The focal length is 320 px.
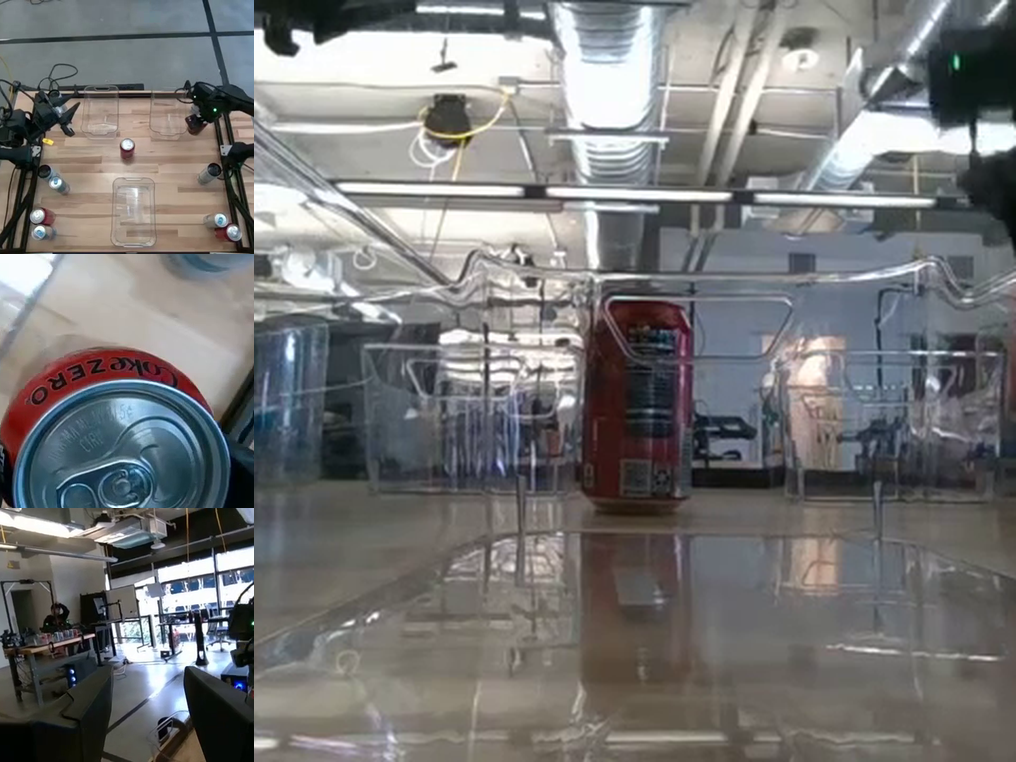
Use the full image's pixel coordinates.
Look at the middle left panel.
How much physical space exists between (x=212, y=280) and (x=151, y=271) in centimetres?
4.6

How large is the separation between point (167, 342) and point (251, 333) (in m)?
0.06

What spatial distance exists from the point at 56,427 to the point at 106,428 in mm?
13

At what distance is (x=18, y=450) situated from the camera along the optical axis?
0.251ft

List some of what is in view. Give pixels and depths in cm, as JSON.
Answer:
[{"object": "red can", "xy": [120, 466], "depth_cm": 8.3}]

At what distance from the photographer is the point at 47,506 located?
8.0 centimetres

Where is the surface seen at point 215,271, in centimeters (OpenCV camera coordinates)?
(5.5, -7.1, 22.5)

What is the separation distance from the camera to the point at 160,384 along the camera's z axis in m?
0.08

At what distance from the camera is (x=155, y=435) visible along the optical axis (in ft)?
0.28

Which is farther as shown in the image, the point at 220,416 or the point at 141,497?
the point at 220,416

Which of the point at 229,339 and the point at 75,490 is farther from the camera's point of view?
the point at 229,339

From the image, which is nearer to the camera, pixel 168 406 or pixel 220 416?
pixel 168 406

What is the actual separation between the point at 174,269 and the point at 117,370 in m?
0.19

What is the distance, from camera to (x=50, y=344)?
240 millimetres

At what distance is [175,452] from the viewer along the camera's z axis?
0.09 m

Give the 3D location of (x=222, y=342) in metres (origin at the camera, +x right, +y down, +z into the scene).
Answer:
(0.070, -0.028, 0.264)

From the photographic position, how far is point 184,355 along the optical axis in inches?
10.25

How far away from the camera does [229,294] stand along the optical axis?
0.26 metres
